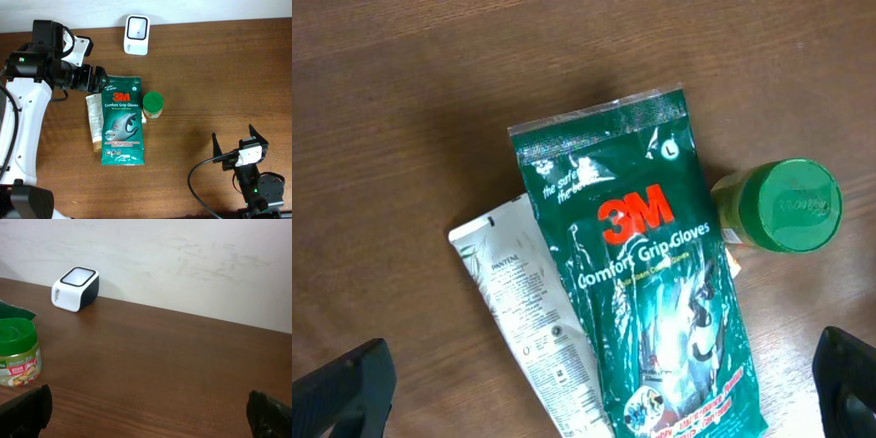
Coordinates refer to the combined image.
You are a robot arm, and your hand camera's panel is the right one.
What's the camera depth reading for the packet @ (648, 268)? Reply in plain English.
It's roughly 0.278 metres from the lens.
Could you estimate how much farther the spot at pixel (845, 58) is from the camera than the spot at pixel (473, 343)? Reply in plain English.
Around 0.057 metres, I think.
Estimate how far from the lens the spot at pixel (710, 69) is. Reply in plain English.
Depth: 0.353 metres.
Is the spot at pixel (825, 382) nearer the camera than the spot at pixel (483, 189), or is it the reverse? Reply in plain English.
The spot at pixel (825, 382) is the nearer one.
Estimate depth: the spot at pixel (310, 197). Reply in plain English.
0.304 metres, roughly.
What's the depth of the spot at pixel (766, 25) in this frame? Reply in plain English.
Somewhere near 0.362 metres.
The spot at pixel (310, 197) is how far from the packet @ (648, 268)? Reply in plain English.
It comes to 0.260 metres.
